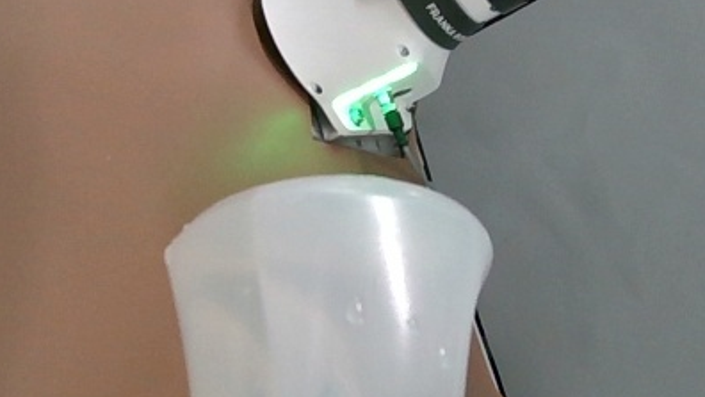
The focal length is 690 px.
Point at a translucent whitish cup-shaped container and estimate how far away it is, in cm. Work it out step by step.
Position in the image: (326, 292)
Endpoints: (191, 390), (463, 390)
Span in the image = 463 - 191 = 272 px
Real span ≈ 4.9 cm
Depth = focal length · real span / span in the image = 690 · 4.9 / 272 = 12.4 cm
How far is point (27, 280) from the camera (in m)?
0.294
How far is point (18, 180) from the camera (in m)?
0.310
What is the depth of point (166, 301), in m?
0.359
